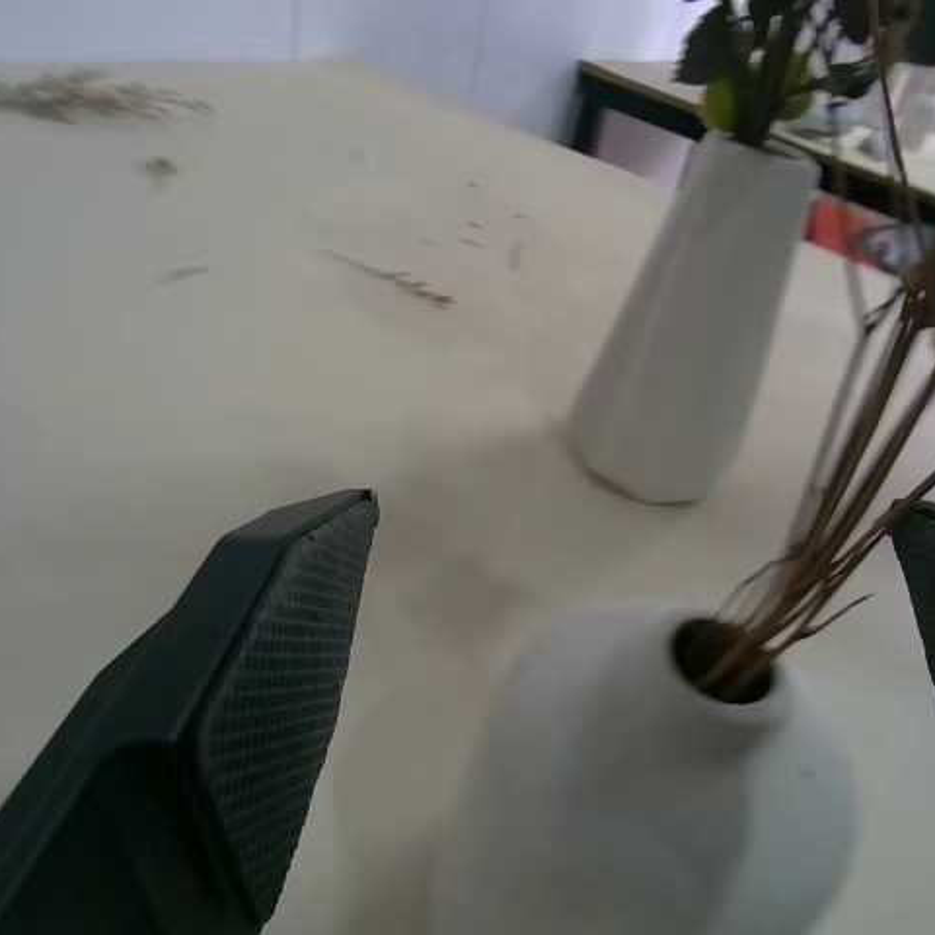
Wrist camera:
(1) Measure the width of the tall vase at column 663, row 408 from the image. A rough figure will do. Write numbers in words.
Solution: six centimetres
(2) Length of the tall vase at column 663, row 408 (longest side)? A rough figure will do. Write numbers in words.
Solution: fourteen centimetres
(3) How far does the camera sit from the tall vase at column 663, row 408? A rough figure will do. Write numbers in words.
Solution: thirty centimetres
